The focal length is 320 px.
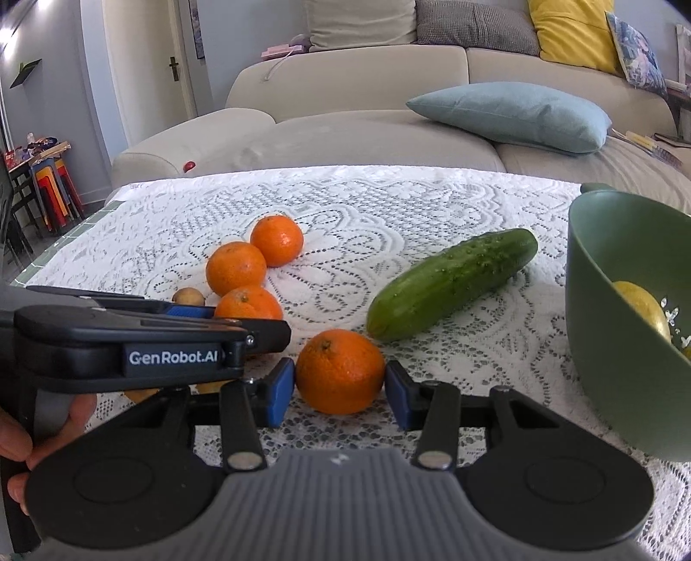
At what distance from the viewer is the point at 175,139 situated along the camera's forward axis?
0.794 metres

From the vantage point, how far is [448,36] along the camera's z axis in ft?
2.887

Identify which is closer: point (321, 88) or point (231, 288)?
point (231, 288)

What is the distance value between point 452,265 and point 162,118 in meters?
2.955

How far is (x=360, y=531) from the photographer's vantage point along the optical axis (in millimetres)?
37

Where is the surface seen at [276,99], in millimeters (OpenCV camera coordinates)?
(-258, -769, 1116)

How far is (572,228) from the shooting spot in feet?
0.406

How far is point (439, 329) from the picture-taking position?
0.651 ft

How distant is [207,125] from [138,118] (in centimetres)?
176.1

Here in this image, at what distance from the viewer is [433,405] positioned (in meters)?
0.083

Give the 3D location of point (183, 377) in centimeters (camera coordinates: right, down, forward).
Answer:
(-5.1, 2.8, 9.4)

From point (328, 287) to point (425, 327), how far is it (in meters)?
0.086

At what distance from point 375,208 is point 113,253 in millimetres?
346

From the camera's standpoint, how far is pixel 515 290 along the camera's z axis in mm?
218

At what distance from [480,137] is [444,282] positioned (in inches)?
23.57

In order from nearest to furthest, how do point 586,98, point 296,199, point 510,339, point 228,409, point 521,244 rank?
point 228,409 → point 510,339 → point 521,244 → point 296,199 → point 586,98

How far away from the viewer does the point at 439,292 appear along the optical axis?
0.183 meters

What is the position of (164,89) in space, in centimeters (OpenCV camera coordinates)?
(-153.2, -175.6, 210.5)

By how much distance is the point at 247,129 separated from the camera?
3.211ft

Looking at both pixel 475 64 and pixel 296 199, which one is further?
pixel 475 64

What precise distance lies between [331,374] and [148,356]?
0.239ft

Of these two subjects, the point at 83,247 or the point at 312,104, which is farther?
the point at 312,104

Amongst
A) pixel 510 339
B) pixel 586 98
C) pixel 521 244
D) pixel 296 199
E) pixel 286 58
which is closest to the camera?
pixel 510 339
